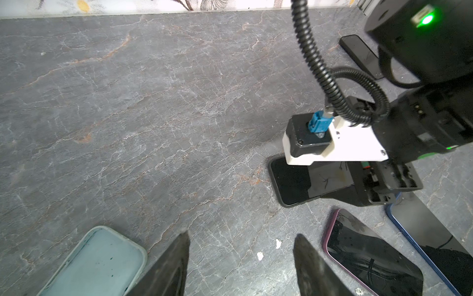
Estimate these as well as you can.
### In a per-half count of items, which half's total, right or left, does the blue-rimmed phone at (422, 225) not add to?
Left

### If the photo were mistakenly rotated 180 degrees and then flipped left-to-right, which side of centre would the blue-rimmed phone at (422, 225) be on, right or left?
Right

